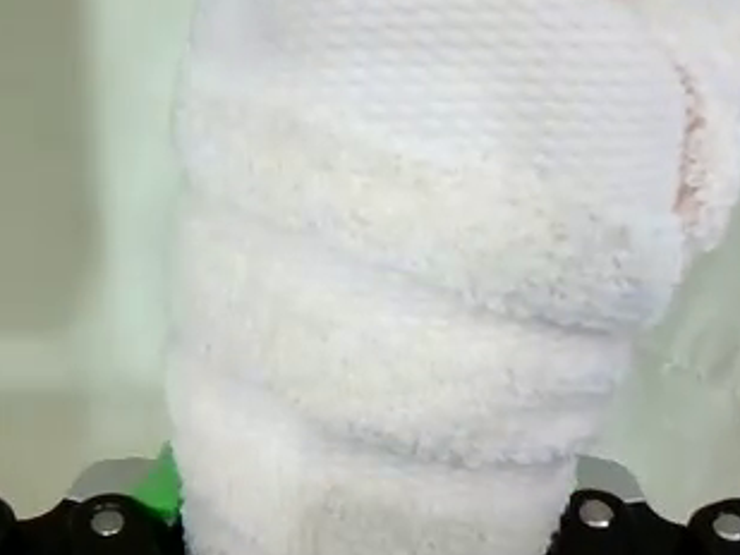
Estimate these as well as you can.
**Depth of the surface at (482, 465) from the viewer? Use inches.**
3.5 inches

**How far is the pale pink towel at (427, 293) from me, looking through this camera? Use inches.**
3.2 inches

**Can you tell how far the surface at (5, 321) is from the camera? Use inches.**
9.1 inches

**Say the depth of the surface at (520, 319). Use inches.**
3.2 inches

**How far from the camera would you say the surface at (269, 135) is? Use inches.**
3.2 inches

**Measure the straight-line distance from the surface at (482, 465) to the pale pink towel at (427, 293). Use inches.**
0.8 inches

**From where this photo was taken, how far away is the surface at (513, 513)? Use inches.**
3.6 inches

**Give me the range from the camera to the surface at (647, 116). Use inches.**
3.0 inches

